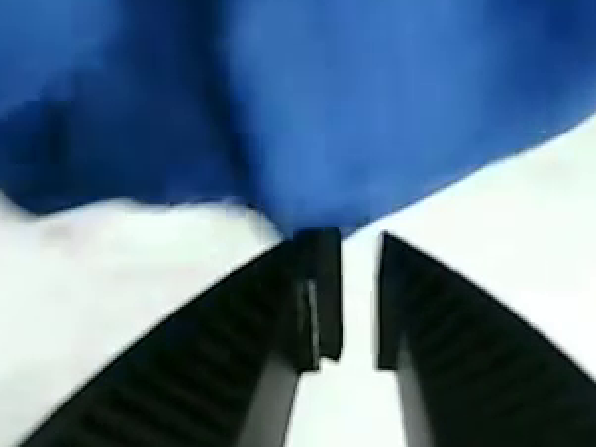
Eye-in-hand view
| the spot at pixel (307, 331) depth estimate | 12 cm |
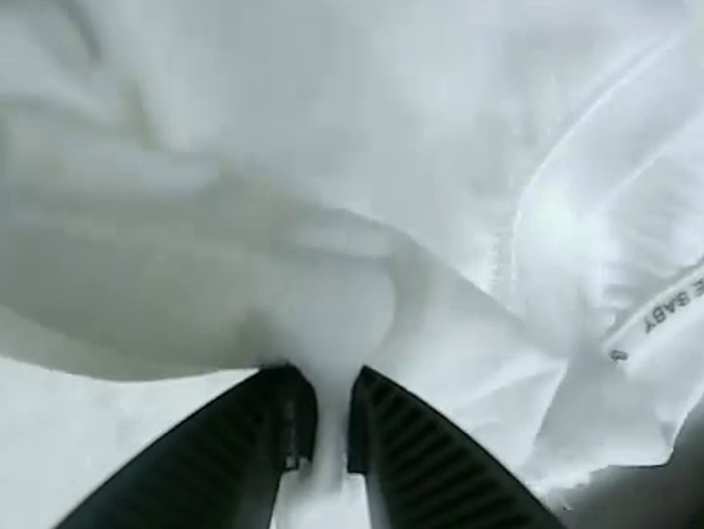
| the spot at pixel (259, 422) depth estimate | 11 cm |
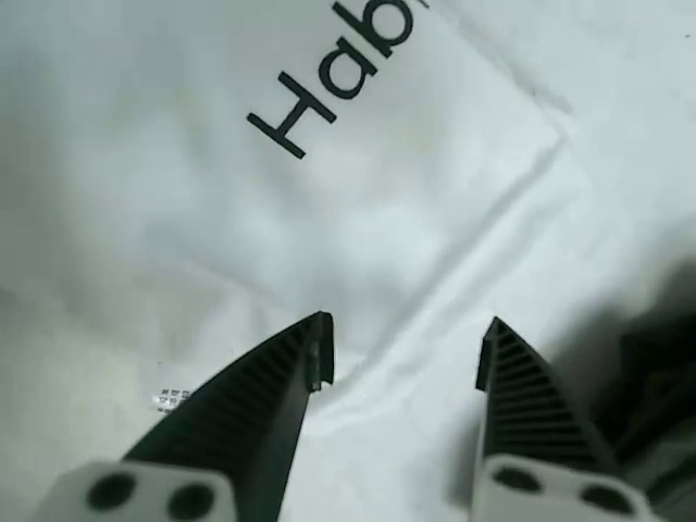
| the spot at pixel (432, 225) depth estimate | 17 cm |
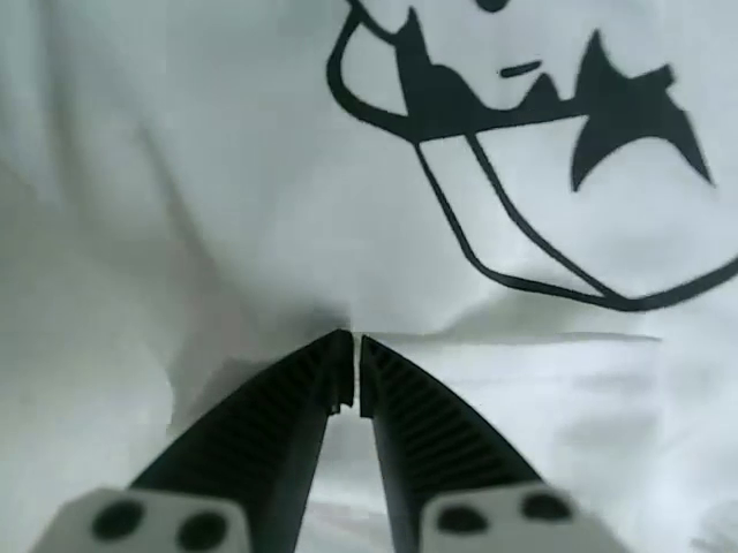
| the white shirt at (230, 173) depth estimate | 12 cm |
